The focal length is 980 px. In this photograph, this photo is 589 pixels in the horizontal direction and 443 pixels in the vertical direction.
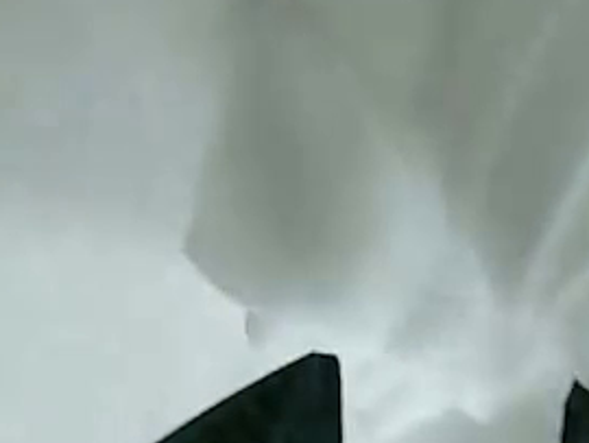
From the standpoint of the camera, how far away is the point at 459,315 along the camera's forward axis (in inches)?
5.42

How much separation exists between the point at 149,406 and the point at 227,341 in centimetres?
1.8

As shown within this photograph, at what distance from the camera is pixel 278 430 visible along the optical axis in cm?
11.7

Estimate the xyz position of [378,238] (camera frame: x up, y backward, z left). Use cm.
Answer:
(-0.2, -13.5, -1.2)

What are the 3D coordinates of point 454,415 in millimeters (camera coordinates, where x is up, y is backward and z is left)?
(-30, -147, -24)

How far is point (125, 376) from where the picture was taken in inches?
6.06

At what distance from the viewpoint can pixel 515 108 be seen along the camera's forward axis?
128 mm

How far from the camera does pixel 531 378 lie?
140 millimetres

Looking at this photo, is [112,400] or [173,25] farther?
[112,400]

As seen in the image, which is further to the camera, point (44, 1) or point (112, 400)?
point (112, 400)

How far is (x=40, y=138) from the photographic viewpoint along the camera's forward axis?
140 millimetres

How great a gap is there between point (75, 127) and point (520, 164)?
0.061 m

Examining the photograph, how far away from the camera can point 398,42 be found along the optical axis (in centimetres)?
12.9

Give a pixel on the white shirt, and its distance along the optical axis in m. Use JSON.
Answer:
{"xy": [483, 118], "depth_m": 0.130}

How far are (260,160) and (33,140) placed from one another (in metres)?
0.031

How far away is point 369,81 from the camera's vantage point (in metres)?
0.131
